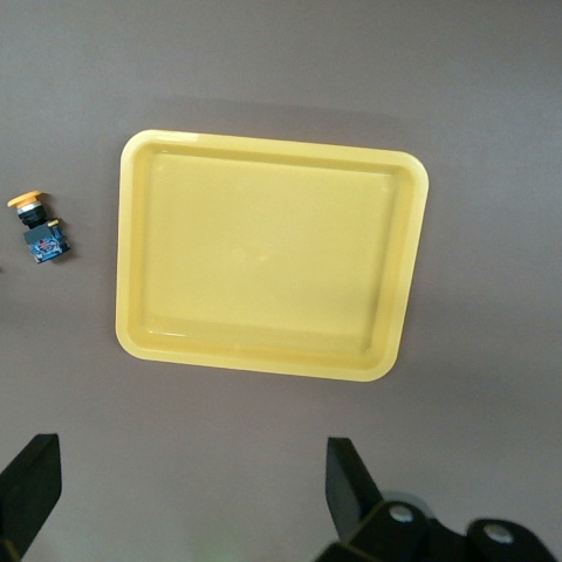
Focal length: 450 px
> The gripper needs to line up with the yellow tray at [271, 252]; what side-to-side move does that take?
2.5 inches to the right
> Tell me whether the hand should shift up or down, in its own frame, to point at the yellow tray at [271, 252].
Up
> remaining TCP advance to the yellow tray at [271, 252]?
About 14.9 inches
